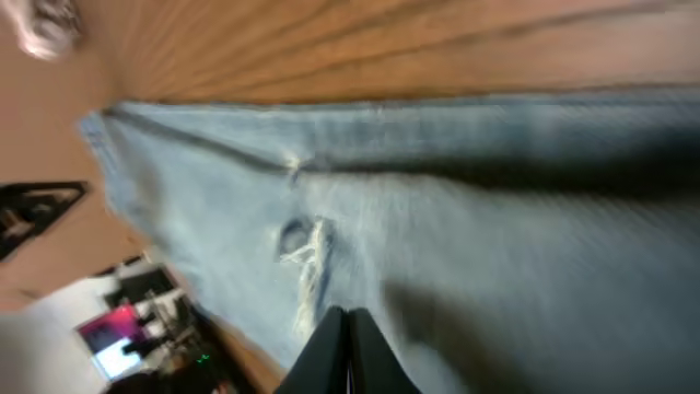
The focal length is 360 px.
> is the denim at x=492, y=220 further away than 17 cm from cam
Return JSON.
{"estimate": false}
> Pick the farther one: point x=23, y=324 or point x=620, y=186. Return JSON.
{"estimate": "point x=23, y=324"}
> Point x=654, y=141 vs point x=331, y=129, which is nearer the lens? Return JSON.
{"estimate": "point x=654, y=141"}
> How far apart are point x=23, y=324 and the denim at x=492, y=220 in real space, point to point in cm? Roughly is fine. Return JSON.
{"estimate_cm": 425}
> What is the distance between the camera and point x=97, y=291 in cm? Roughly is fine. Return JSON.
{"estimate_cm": 321}
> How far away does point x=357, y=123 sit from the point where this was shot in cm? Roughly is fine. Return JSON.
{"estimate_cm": 11}
